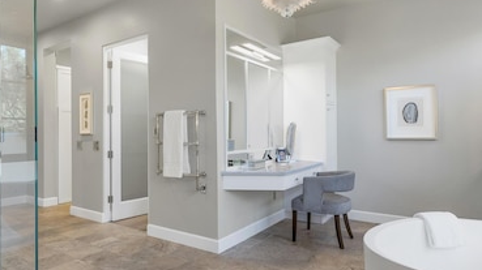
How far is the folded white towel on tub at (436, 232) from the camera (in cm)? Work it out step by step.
Edges: (414, 217), (457, 217)
Physical size: about 25.0 cm
Apparent size = 457 - 414 = 43 px
Focal length: about 320 px
Distance = focal length * physical size / apparent size = 320 * 25.0 / 43 = 186.0 cm
